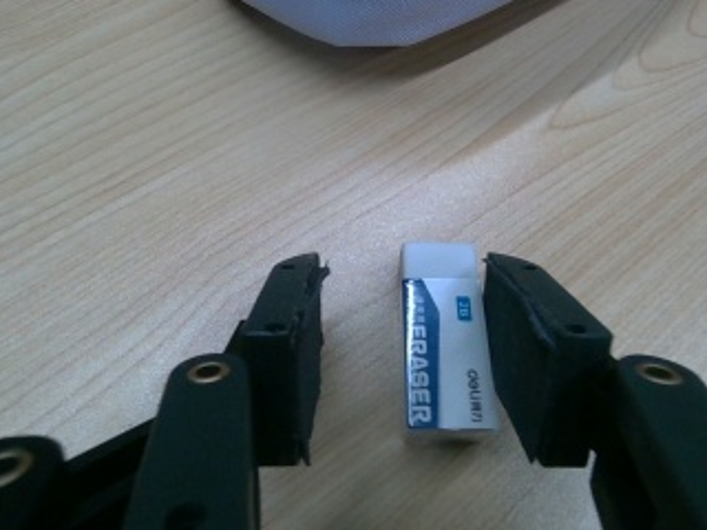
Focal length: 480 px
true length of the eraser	42 mm
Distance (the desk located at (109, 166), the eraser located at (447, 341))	108 mm
